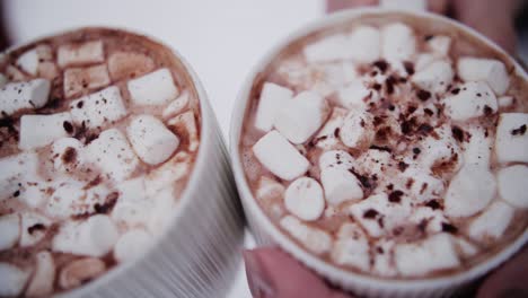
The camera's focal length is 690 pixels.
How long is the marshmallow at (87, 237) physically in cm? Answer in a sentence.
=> The estimated length of the marshmallow at (87, 237) is 1.7 centimeters.
